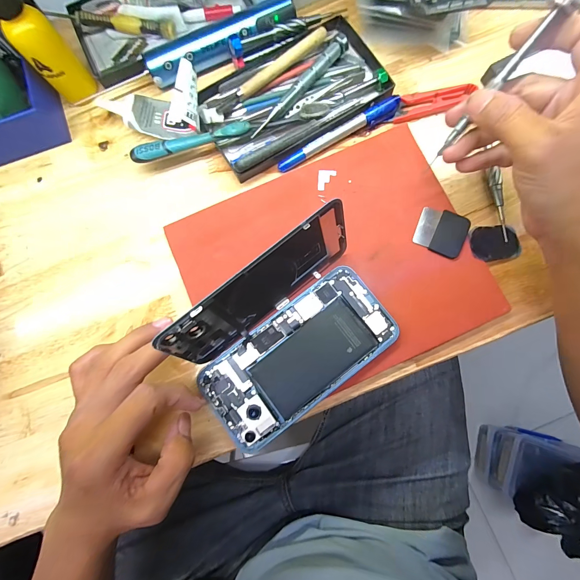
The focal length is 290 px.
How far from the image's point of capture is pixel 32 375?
25.6 cm

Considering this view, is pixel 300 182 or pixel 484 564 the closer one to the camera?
pixel 300 182

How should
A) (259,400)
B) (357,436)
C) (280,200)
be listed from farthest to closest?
(357,436) → (280,200) → (259,400)

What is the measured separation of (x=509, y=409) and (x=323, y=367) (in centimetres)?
94.9

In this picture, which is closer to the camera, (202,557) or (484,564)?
(202,557)

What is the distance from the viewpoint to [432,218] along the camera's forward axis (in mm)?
264

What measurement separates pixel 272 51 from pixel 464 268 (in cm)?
27.9

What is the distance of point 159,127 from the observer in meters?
0.286

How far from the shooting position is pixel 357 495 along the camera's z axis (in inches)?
14.94

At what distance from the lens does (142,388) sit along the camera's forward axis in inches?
7.38

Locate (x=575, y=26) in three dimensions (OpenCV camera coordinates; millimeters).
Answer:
(172, -159, 178)

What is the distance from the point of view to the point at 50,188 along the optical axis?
0.927 feet

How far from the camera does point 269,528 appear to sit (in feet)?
1.250

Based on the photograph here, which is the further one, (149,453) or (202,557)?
(202,557)

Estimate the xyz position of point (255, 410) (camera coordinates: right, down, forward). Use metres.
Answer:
(-0.027, 0.095, 0.233)

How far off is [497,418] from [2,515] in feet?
3.659

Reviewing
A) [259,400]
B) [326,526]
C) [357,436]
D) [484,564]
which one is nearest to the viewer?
[259,400]

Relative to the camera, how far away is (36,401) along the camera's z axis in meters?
0.253

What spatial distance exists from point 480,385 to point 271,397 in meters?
0.972

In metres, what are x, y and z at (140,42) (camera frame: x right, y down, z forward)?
(-0.153, -0.255, 0.303)

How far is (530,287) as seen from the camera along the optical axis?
0.860ft

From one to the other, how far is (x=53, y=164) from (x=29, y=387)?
208 millimetres

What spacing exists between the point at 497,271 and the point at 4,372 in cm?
44.5
